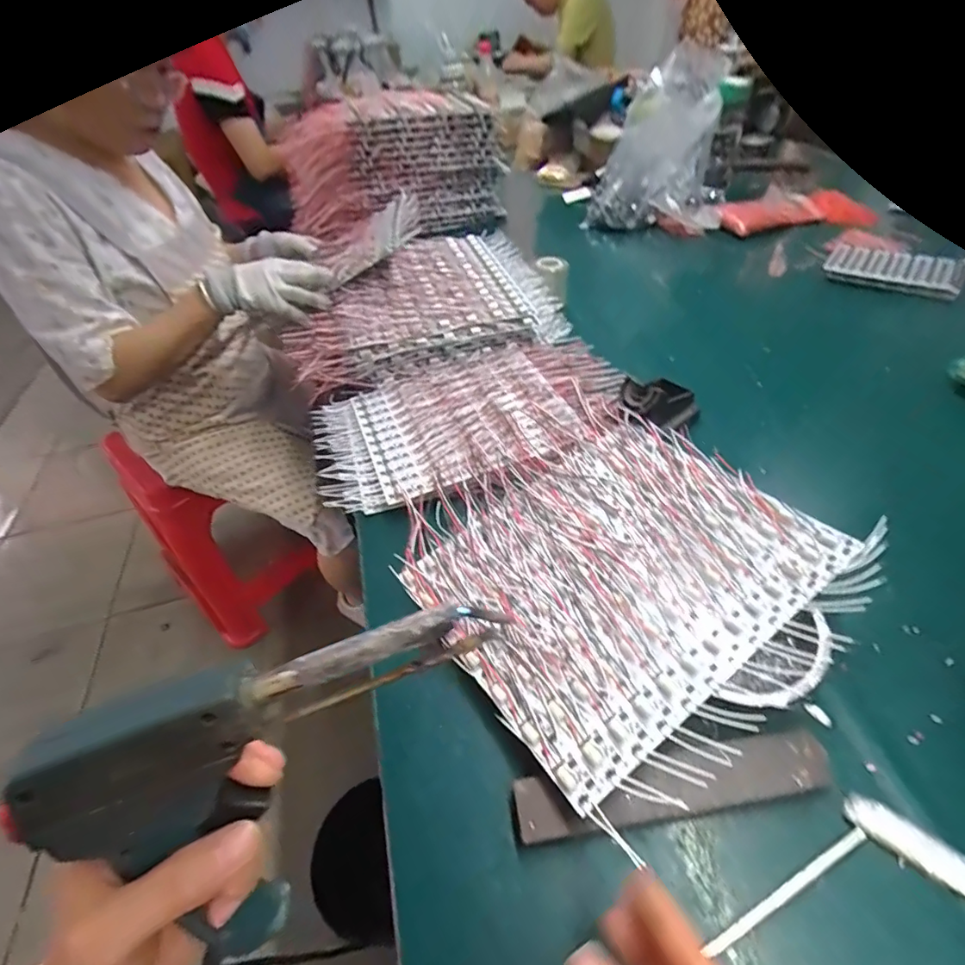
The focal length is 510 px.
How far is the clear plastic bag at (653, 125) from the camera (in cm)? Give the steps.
Opposite edges: (698, 45), (629, 231)
Real span: about 35.0 cm
Span in the image = sqrt((698 - 629)^2 + (231 - 45)^2) = 198 px
Distance from the camera = focal length * real span / span in the image = 510 * 35.0 / 198 = 90.2 cm
